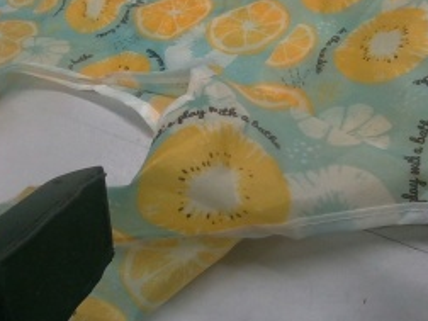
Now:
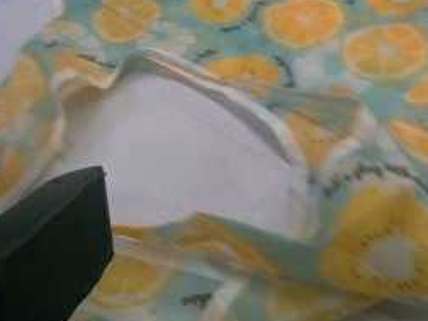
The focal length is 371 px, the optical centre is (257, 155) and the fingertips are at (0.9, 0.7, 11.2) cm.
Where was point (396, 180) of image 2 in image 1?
[218, 119]
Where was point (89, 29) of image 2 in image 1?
out of view
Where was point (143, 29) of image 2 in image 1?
[18, 48]
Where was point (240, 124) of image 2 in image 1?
[115, 117]
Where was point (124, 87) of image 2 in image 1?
[3, 106]
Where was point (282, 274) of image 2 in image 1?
[127, 234]
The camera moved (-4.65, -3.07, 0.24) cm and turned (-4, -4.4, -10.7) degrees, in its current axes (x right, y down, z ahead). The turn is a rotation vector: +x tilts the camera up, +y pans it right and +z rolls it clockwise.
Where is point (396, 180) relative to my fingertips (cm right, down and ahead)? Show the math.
Same point in image 1: (218, 119)
Lens distortion: small
With the camera's turn undone = (218, 119) rotated by (4, 4.4, 10.7) degrees = (256, 89)
Parallax in x = 256 - 396 = -140 px
Pixels from centre = 256 - 257 = -1 px
Depth = (focal length × move right - pixels from centre × move ahead) / parallax = (371 × (-4.65) - (-1) × 0.24) / (-140) = (-1725.15 - (-0.24)) / (-140) = -1724.91 / (-140) = 12.3 cm
Right of the camera = (x - centre x) × depth / focal length = (396 - 257) × 12.3 / 371 = 4.6 cm
Down from the camera = (y - centre y) × depth / focal length = (180 - 155) × 12.3 / 371 = 0.8 cm
Offset = (right, down, depth) - fingertips = (4.6, 0.8, 12.3) - (0.9, 0.7, 11.2) = (3.7, 0.1, 1.1) cm
Is that point where the fingertips would close? maybe
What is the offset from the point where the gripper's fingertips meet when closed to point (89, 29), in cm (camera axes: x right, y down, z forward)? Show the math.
Same point in image 1: out of view, so can't triangulate
Estimated depth ≈ 24.8 cm
Right of the camera ≈ -11.4 cm
Down from the camera ≈ -8.5 cm
Offset = (right, down, depth) - fingertips = (-11.4, -8.5, 24.8) - (0.9, 0.7, 11.2) = (-12.3, -9.2, 13.6) cm
Is that point where the fingertips would close? no
